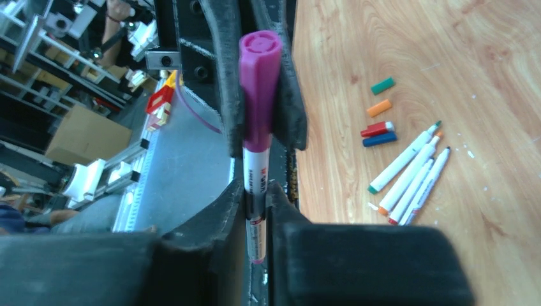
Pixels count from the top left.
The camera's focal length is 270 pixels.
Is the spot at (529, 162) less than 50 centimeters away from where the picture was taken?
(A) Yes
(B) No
(A) Yes
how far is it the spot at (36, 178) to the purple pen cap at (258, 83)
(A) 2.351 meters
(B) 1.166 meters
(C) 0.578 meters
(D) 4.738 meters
(B) 1.166 meters
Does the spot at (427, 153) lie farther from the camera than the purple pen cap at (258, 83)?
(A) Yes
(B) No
(A) Yes
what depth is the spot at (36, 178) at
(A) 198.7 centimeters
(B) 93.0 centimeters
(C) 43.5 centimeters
(B) 93.0 centimeters
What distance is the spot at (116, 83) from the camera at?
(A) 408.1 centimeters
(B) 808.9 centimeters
(A) 408.1 centimeters
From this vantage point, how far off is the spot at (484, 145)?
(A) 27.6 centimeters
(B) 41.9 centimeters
(A) 27.6 centimeters
